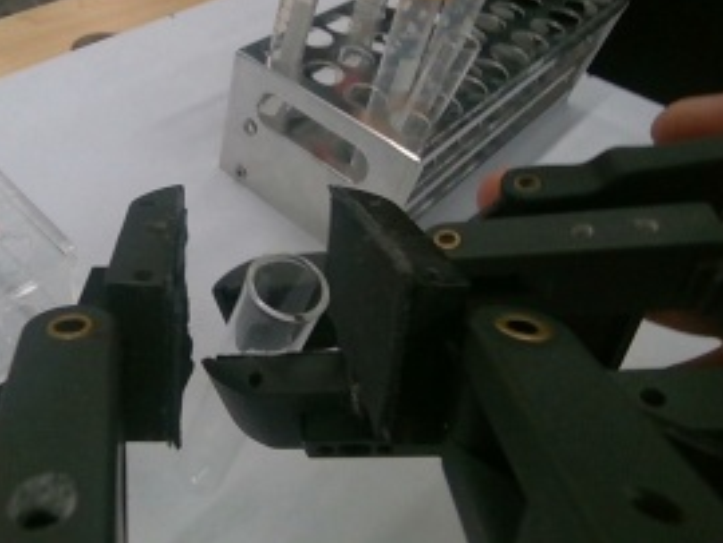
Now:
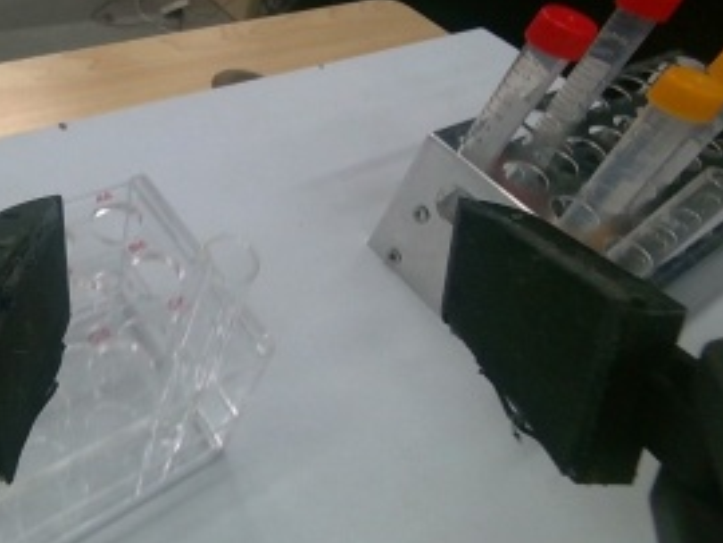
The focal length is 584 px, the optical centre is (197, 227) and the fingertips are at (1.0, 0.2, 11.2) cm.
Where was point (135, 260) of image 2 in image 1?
out of view
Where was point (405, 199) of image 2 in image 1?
[234, 115]
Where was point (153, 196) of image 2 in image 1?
out of view
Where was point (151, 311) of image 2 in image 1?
out of view
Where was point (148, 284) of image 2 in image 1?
out of view
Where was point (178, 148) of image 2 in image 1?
[33, 113]
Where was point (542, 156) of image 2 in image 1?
[339, 53]
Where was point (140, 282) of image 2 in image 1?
out of view
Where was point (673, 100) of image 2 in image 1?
out of view
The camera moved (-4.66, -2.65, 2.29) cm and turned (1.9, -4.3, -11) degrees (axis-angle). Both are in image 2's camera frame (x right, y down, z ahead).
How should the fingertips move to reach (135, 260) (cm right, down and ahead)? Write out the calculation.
In image 1: out of view, so can't triangulate
Depth ≈ 17.9 cm
Right of the camera = (x - centre x) * depth / focal length = (135 - 197) * 17.9 / 584 = -1.9 cm
Down from the camera = (y - centre y) * depth / focal length = (260 - 227) * 17.9 / 584 = 1.0 cm
Offset = (right, down, depth) - fingertips = (-1.9, 1.0, 17.9) - (1.0, 0.2, 11.2) = (-2.9, 0.8, 6.7) cm
If I closed now, would that point be between the fingertips? no
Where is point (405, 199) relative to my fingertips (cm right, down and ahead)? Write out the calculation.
In image 1: (234, 115)
Lens distortion: small
Corrected for the turn = (234, 115) rotated by (-1.9, 4.3, 11) degrees = (297, 147)
Parallax in x = 297 - 405 = -108 px
Pixels from centre = 297 - 197 = 100 px
Depth = (focal length * move right - pixels from centre * move ahead) / parallax = (584 * (-4.66) - 100 * 2.29) / (-108) = (-2721.44 - 229) / (-108) = -2950.44 / (-108) = 27.3 cm
Right of the camera = (x - centre x) * depth / focal length = (405 - 197) * 27.3 / 584 = 9.7 cm
Down from the camera = (y - centre y) * depth / focal length = (199 - 227) * 27.3 / 584 = -1.3 cm
Offset = (right, down, depth) - fingertips = (9.7, -1.3, 27.3) - (1.0, 0.2, 11.2) = (8.7, -1.5, 16.1) cm
If I closed now, would that point be between the fingertips? no
